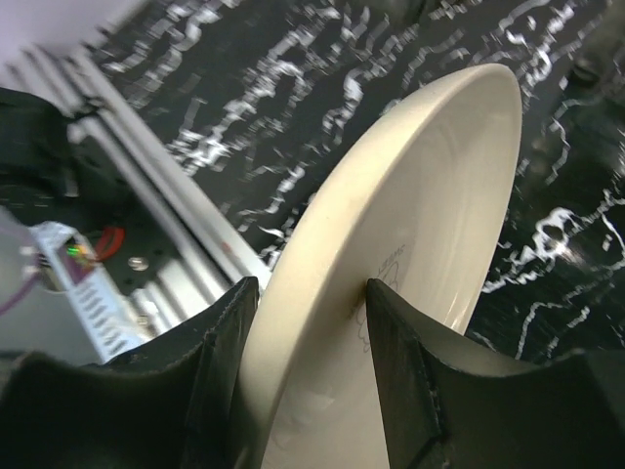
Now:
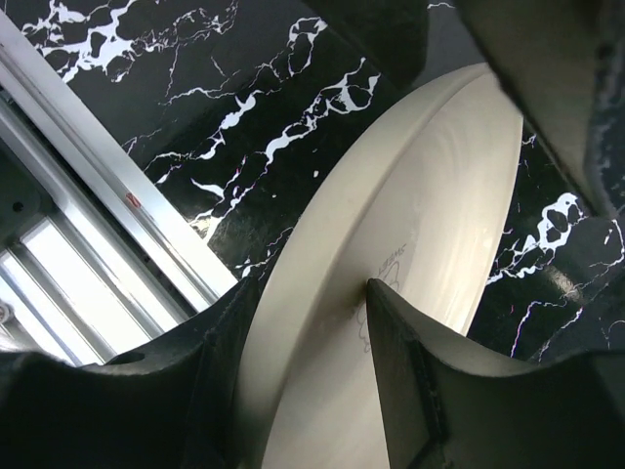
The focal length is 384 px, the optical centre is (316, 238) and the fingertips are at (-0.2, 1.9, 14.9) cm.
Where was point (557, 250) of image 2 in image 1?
[556, 259]
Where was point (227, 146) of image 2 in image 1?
[284, 202]
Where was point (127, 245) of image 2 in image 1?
[222, 276]
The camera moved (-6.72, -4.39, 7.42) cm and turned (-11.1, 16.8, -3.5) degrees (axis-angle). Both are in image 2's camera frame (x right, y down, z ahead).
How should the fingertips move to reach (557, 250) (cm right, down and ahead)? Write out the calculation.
In image 1: (556, 259)
Lens distortion: small
With the camera's turn undone = (556, 259) rotated by (11.1, -16.8, 3.5) degrees = (422, 196)
Shift in x = 422 − 557 = -135 px
Pixels from centre = 422 − 316 = 106 px
Depth = (focal length × move right − pixels from centre × move ahead) / shift = (384 × (-6.72) − 106 × 7.42) / (-135) = (-2580.48 − 786.52) / (-135) = -3367 / (-135) = 24.9 cm
Right of the camera ≈ 15.8 cm
Down from the camera ≈ 0.8 cm
From the fingertips = (right, down, depth) − fingertips = (15.8, 0.8, 24.9) − (-0.2, 1.9, 14.9) = (16.0, -1.1, 10.0) cm
Between the fingers? no
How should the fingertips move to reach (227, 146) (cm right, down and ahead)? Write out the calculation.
In image 1: (284, 202)
Lens distortion: small
With the camera's turn undone = (284, 202) rotated by (11.1, -16.8, 3.5) degrees = (165, 113)
Shift in x = 165 − 227 = -62 px
Pixels from centre = 165 − 316 = -151 px
Depth = (focal length × move right − pixels from centre × move ahead) / shift = (384 × (-6.72) − (-151) × 7.42) / (-62) = (-2580.48 − (-1120.42)) / (-62) = -1460.06 / (-62) = 23.5 cm
Right of the camera = (x − centre x) × depth / focal length = (227 − 316) × 23.5 / 384 = -5.4 cm
Down from the camera = (y − centre y) × depth / focal length = (146 − 238) × 23.5 / 384 = -5.6 cm
From the fingertips = (right, down, depth) − fingertips = (-5.4, -5.6, 23.5) − (-0.2, 1.9, 14.9) = (-5.2, -7.5, 8.6) cm
Between the fingers? no
